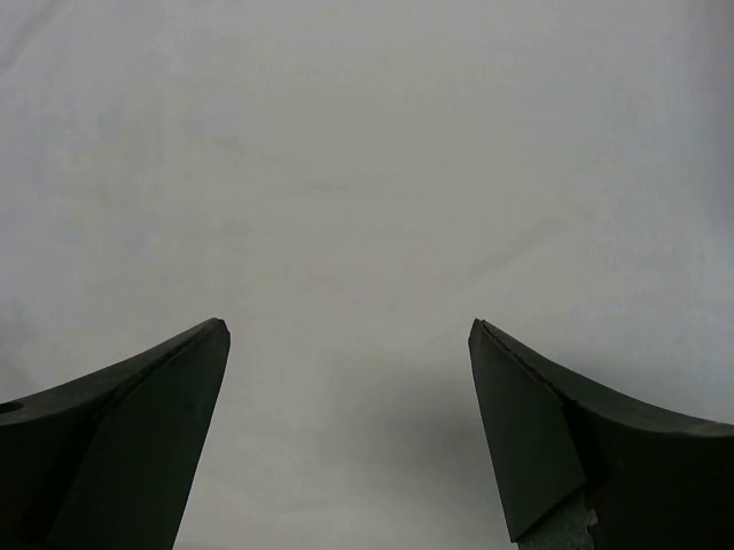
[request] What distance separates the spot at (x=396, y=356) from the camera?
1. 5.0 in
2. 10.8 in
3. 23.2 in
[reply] 2.
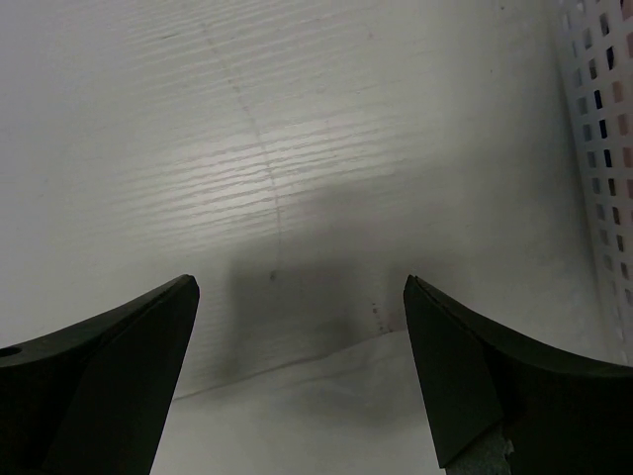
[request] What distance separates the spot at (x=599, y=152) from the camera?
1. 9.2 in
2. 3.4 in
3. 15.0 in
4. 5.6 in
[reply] 4.
